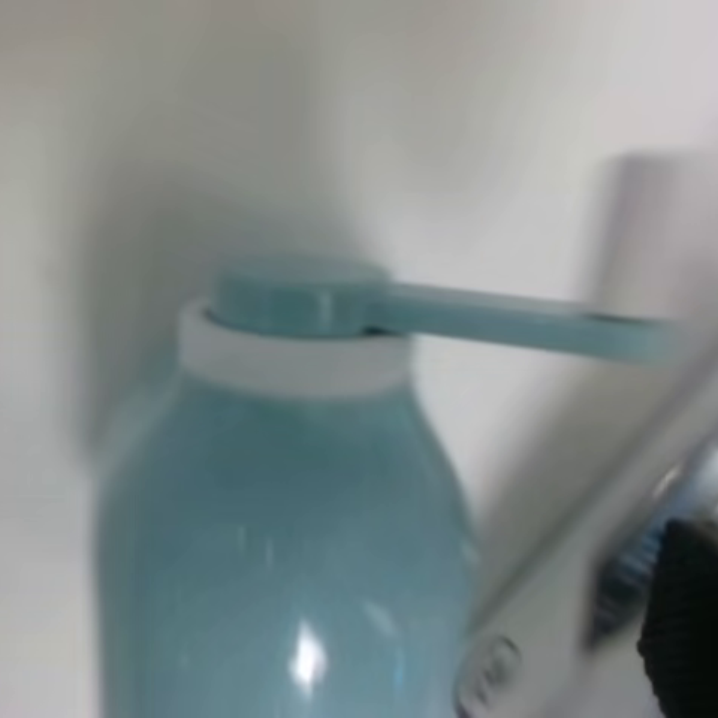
gripper pushed 5 centimeters where it points... still short of the blurred stapler near <633, 495>? (Y/N)
Y
Operator check: the blurred stapler near <633, 495> left or right of TCP?
right
